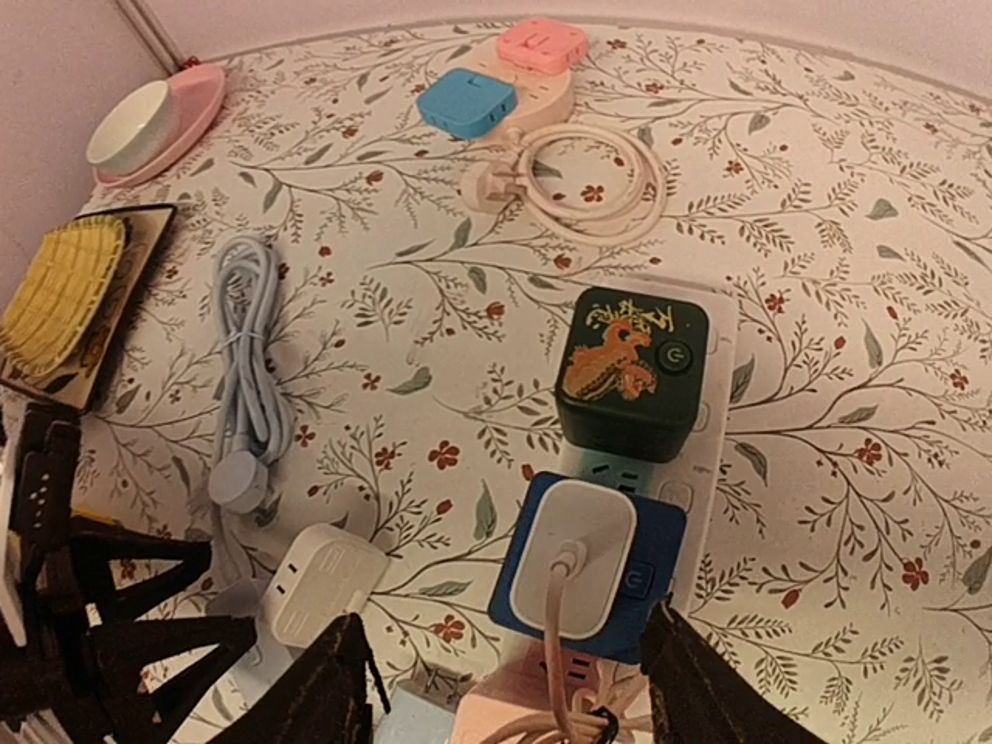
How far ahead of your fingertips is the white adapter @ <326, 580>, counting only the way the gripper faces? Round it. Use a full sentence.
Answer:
The forward offset of the white adapter @ <326, 580> from the gripper's fingertips along the approach axis is 11 centimeters.
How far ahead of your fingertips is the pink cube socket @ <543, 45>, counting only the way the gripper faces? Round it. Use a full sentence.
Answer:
The forward offset of the pink cube socket @ <543, 45> from the gripper's fingertips along the approach axis is 37 centimeters.
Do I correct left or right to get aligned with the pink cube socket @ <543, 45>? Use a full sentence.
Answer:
To center on the pink cube socket @ <543, 45>, the arm must translate right.
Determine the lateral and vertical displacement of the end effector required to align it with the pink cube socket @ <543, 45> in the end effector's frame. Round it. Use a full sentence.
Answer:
The gripper should go 4 centimeters to the right and 16 centimeters up.
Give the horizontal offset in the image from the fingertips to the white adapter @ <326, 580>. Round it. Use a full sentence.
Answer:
Lining my fingers up with the white adapter @ <326, 580> takes a sideways move of 8 centimeters to the left.
